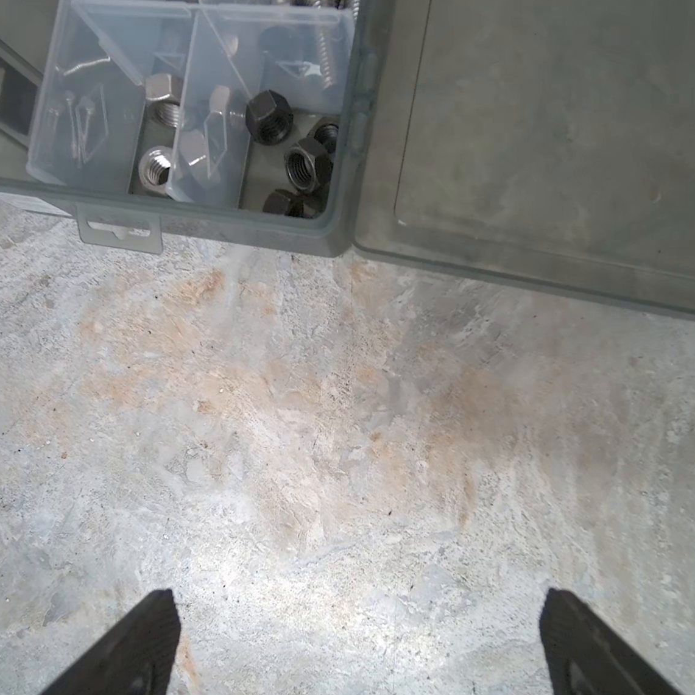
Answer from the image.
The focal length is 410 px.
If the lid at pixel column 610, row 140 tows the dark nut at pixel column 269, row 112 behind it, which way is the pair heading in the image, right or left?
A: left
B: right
B
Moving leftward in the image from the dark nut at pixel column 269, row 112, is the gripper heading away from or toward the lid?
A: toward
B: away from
B
